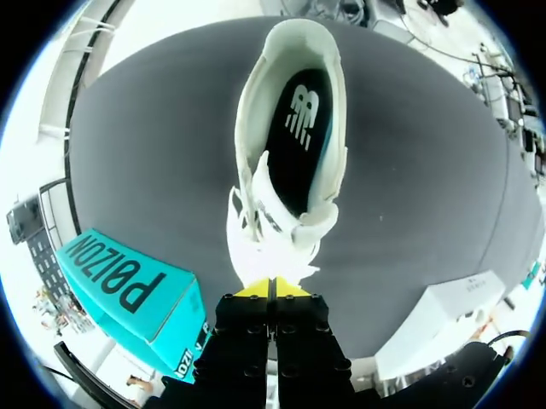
### Please compute the straight-line distance between point (144,181) and the dark insole located at (299,145). Give it in cm.
The distance is about 25.0 cm.

### How far is it from point (212,209) over to point (218,163) in cm?
Around 6.4 cm, point to point.

### What's the distance to the dark insole located at (299,145) from the camera position in cm?
Maybe 15.4 cm.

### Which one is closer to the lens, point (254,291) or point (218,163), in this image?
point (254,291)

### For this image, determine the depth of point (144,181). Give it in cm.
Point (144,181) sits about 23.9 cm away.

### Give the 3D distance separating point (159,126) and point (254,291). Give it in cm.
~25.9 cm

